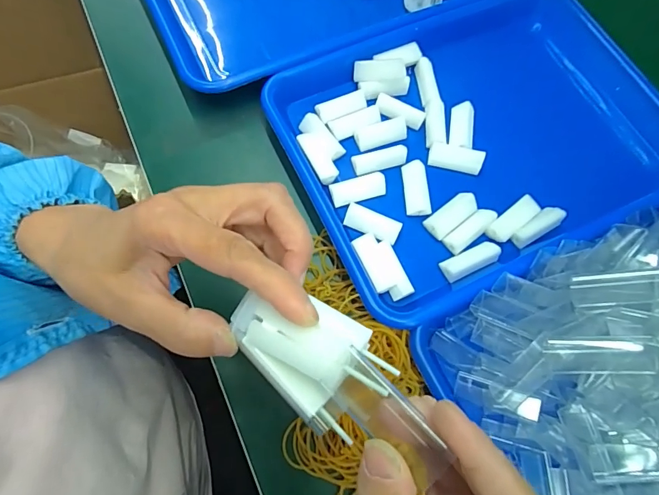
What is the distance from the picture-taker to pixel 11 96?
0.630 metres

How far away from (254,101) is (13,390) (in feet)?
0.936

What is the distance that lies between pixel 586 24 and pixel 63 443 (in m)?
0.539

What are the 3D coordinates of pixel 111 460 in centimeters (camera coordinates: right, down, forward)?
(-13.5, 13.2, 25.3)

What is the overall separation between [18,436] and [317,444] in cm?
17.6

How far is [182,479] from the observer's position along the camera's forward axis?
1.058 ft

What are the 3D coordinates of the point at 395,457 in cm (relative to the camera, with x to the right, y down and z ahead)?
(2.3, 7.2, 14.2)

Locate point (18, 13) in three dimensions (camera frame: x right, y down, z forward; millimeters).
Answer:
(-411, -308, 533)

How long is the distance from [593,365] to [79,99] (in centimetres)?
78.3

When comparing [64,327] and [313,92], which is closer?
[64,327]

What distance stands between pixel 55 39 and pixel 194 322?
62.1cm

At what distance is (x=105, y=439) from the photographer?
0.842 ft

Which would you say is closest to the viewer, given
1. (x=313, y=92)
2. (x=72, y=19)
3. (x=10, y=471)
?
(x=10, y=471)

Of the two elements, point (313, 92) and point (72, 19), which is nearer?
point (313, 92)

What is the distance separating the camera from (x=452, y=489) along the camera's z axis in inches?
6.34

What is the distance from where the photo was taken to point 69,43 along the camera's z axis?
0.595m

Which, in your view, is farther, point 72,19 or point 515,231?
point 72,19

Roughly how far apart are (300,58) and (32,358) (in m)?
0.305

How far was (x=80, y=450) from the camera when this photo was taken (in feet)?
0.749

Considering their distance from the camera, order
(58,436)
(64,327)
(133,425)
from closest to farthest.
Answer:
(58,436)
(64,327)
(133,425)

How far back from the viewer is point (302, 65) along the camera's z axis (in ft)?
1.202

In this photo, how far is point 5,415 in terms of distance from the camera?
201mm

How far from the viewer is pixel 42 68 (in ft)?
2.016
